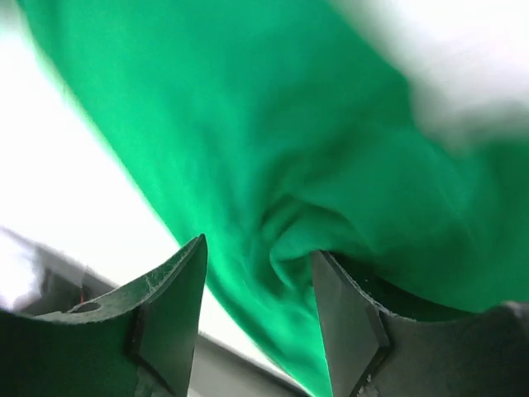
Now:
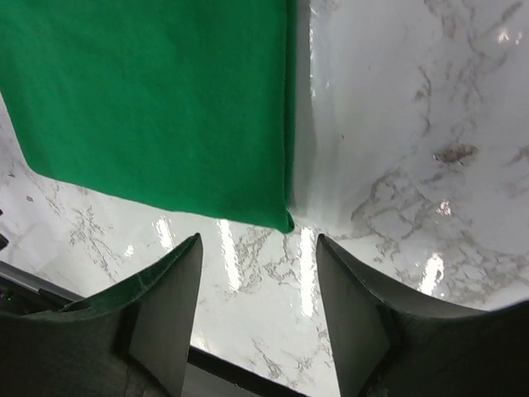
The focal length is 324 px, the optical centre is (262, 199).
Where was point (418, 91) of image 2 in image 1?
out of view
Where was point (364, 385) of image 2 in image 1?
on the gripper
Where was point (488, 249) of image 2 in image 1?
out of view
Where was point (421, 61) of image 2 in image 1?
out of view
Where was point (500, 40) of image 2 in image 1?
out of view
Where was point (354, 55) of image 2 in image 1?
out of view
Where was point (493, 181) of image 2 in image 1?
out of view
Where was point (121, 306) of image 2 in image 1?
on the gripper
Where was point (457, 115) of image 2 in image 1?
out of view
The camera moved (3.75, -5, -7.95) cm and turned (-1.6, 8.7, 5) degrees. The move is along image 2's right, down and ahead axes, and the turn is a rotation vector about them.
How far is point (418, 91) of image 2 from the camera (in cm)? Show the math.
Same point in image 1: out of view, so can't triangulate
Estimated depth ≈ 11.3 cm
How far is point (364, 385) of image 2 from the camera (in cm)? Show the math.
Same point in image 1: it moves with the camera, so can't triangulate
Estimated depth ≈ 8.1 cm
